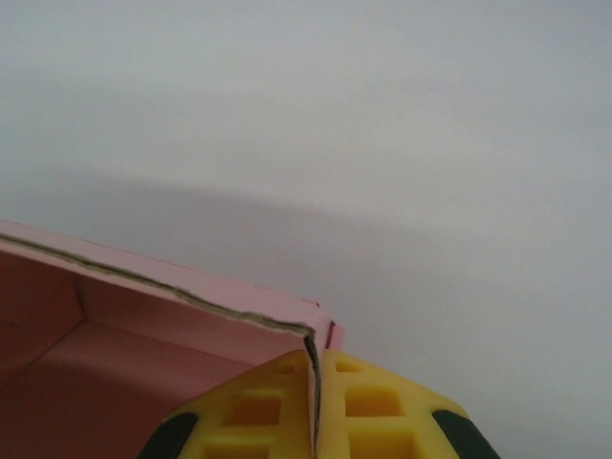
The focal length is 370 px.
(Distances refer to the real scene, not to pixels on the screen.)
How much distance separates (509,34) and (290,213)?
0.978ft

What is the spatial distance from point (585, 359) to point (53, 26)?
21.32 inches

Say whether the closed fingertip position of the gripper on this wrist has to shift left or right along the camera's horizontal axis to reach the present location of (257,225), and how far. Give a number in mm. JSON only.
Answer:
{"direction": "left", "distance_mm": 34}

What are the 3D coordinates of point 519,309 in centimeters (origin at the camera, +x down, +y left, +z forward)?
(4.6, -12.0, 21.0)

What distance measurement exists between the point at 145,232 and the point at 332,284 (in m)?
0.127

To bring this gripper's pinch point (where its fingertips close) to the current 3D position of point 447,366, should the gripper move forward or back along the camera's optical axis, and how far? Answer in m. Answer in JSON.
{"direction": "forward", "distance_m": 0.100}

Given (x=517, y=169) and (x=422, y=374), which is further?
(x=517, y=169)

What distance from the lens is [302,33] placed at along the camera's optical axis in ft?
1.221

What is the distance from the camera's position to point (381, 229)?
0.242 metres

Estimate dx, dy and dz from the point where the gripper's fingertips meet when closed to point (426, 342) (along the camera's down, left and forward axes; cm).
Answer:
(2.6, -6.3, 10.8)

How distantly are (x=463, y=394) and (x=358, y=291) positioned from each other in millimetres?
75

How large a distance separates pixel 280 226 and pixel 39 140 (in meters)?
0.214

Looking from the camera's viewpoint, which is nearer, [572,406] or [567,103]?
[572,406]

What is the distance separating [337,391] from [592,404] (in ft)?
0.600

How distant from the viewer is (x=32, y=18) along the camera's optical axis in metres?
0.401

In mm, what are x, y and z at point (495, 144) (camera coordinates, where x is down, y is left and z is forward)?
(-64, -143, 282)

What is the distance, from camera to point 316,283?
0.222 meters

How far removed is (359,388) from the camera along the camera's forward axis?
73mm

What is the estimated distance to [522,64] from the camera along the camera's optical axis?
336mm

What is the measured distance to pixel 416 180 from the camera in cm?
26.4

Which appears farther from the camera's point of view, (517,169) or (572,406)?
(517,169)

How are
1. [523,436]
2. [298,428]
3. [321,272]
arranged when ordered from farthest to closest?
[321,272] → [523,436] → [298,428]

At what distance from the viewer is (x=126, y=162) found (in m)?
0.280

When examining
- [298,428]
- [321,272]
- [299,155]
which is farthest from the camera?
[299,155]

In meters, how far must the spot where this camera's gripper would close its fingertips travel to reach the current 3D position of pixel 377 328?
0.120

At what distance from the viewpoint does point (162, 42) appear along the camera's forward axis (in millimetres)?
370

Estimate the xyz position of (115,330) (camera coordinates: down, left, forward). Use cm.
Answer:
(5.4, 10.3, 19.8)
